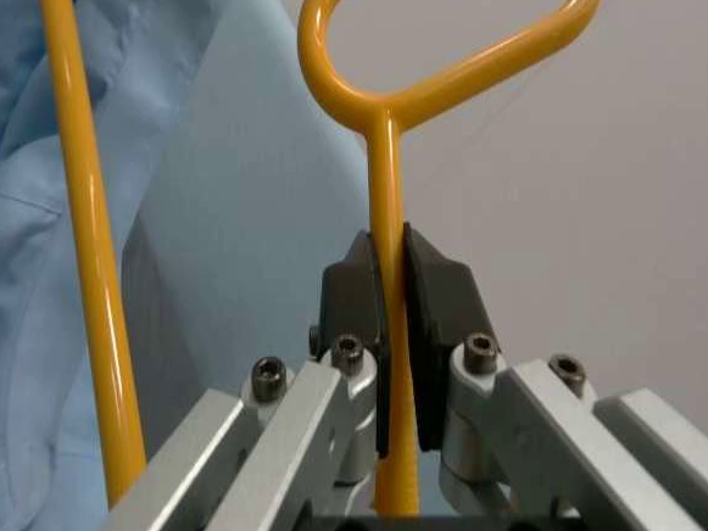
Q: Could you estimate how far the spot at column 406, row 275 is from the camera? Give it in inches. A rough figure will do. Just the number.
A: 5
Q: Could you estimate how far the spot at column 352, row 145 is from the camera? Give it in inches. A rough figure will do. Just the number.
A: 25
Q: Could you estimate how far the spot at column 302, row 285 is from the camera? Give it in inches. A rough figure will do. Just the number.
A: 25
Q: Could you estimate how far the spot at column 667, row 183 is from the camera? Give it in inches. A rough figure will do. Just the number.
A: 23
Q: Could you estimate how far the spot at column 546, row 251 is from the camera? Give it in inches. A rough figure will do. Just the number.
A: 25
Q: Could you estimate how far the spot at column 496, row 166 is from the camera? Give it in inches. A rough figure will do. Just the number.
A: 26
